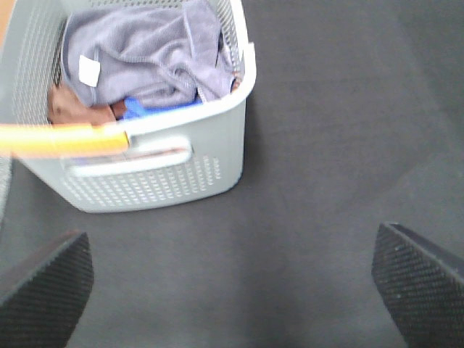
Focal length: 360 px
Of the blue cloth at (141,109) and the grey perforated plastic basket at (182,170), which do my fingertips lie closer to? The grey perforated plastic basket.
